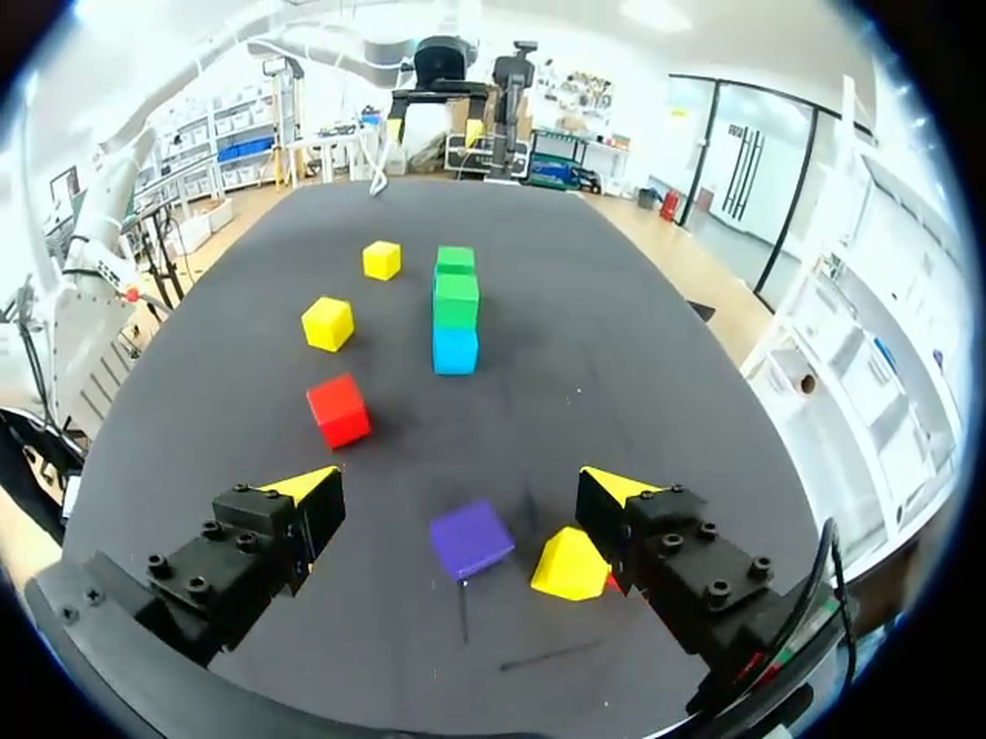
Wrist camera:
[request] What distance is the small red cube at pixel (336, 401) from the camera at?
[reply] The camera is 18.1 centimetres from the small red cube at pixel (336, 401).
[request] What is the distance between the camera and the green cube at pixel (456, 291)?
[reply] Its depth is about 22.2 centimetres.
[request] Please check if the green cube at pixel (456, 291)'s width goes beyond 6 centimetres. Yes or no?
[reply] No.
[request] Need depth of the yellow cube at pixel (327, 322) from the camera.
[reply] I'd estimate 23.0 centimetres.
